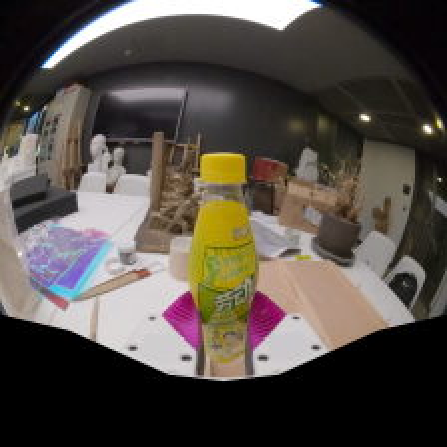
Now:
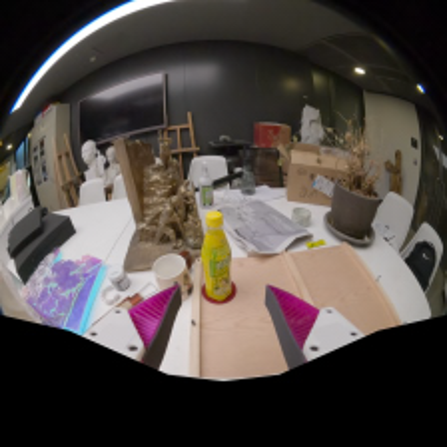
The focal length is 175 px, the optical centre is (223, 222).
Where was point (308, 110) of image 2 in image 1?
[307, 152]
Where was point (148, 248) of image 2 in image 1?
[158, 235]
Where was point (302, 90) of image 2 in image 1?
[305, 132]
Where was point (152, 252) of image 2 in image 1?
[162, 238]
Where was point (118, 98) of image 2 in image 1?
[138, 102]
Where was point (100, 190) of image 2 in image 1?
[102, 184]
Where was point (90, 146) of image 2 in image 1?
[100, 140]
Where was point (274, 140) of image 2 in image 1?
[271, 175]
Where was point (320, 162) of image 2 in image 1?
[312, 195]
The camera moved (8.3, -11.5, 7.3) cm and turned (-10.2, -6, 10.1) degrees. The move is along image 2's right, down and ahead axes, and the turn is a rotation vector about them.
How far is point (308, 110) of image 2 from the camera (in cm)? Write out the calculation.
Match in image 1: (307, 152)
Lens distortion: too large to triangulate
Depth ≈ 175.8 cm
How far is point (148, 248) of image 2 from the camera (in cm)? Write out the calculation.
Match in image 1: (158, 235)
Lens distortion: too large to triangulate
Depth ≈ 54.8 cm
